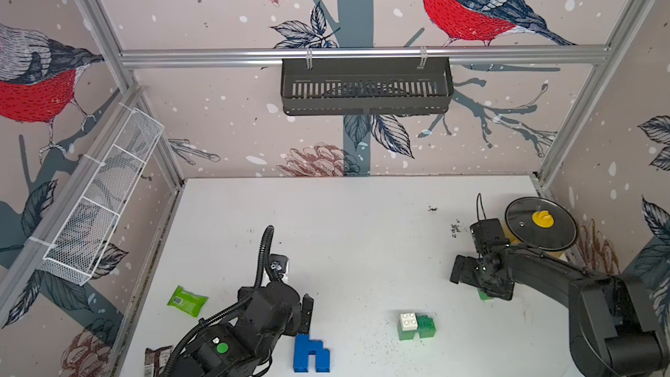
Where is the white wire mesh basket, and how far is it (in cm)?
(73, 256), 72.9 cm
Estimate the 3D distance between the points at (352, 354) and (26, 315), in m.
0.636
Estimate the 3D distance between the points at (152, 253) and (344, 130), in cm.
66.8
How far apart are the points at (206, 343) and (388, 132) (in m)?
0.824
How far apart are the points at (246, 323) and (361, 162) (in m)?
0.763
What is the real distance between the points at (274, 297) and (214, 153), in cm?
77.1
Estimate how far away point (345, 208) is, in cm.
115.5
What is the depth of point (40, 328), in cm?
73.4
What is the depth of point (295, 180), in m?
1.263
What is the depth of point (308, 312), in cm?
70.8
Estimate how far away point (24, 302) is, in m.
0.693
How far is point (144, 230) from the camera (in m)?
1.163
